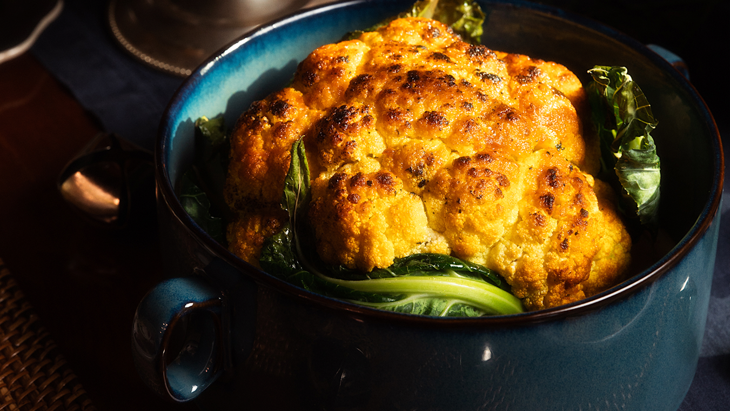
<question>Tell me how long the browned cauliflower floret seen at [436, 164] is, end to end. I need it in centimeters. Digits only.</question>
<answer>15.8</answer>
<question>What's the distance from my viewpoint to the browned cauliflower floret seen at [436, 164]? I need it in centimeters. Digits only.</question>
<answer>40.9</answer>
